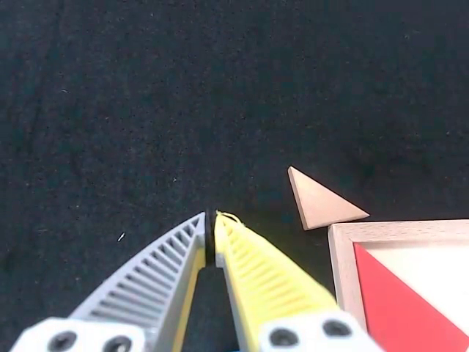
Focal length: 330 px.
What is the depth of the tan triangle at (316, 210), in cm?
17.2
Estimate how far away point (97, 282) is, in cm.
16.1
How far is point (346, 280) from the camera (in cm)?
16.4
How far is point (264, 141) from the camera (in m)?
0.192
